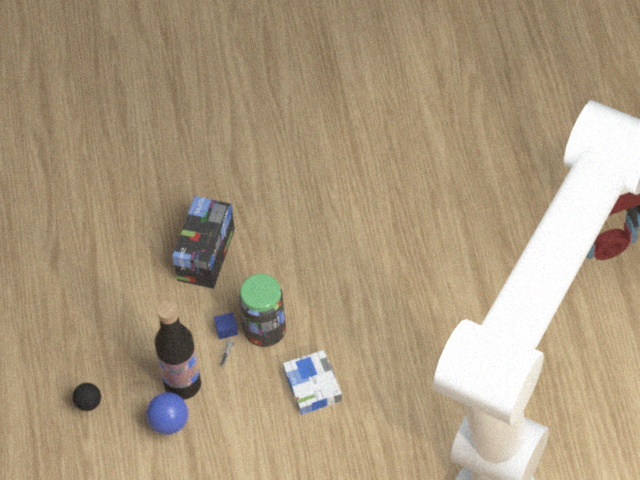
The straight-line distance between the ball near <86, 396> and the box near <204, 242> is 1.0 feet.
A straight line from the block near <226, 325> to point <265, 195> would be 0.9 feet long.
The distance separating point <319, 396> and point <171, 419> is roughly 0.8 feet.
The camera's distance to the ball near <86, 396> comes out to 9.9 feet.
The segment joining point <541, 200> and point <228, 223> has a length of 1.7 feet.
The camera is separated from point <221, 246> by 10.4 feet.
